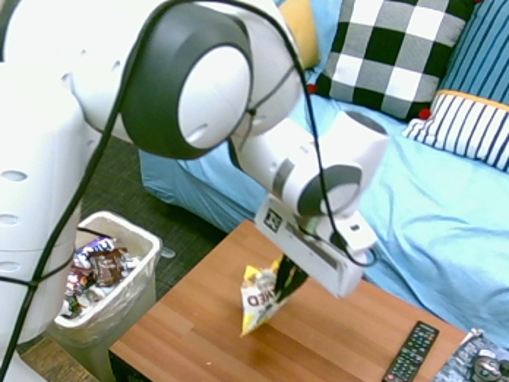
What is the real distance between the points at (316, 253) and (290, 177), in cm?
18.8
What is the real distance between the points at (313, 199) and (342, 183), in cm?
4.2
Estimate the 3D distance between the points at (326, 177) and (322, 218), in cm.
12.3
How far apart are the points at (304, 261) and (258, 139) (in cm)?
23.1
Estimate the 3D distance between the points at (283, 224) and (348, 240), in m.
0.131
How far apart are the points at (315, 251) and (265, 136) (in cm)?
21.4
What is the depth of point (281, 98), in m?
0.527
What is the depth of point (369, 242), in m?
0.832
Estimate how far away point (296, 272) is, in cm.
92.8
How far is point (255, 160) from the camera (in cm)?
76.7
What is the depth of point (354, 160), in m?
0.749
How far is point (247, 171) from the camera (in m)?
0.792
